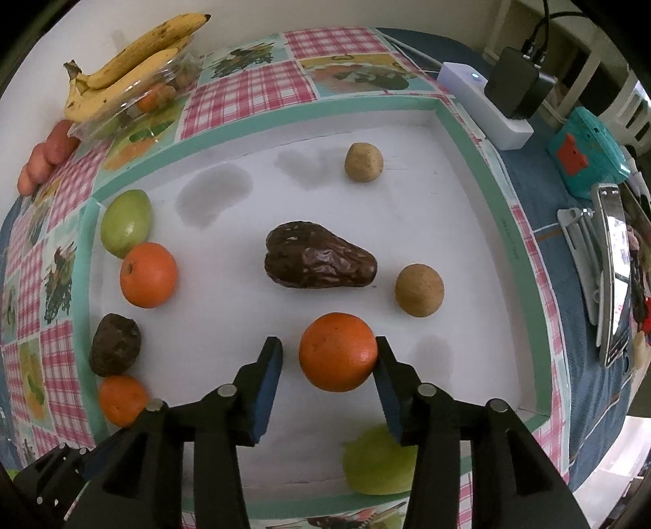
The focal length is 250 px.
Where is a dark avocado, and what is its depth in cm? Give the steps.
Location: (320, 261)
Edges: (266, 252), (375, 259)
Span in pixels = √((375 - 266)² + (259 - 252)²) = 109 px
True span ≈ 5.2 cm
Distance from the camera = focal length · true span / span in pixels = 250 · 5.2 / 109 = 11.9 cm
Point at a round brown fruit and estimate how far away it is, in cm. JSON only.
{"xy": [419, 290], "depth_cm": 11.1}
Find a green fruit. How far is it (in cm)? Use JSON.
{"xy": [376, 462], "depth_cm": 8.5}
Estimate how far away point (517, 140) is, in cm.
15.3
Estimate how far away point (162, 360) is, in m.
0.126
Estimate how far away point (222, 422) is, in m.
0.061
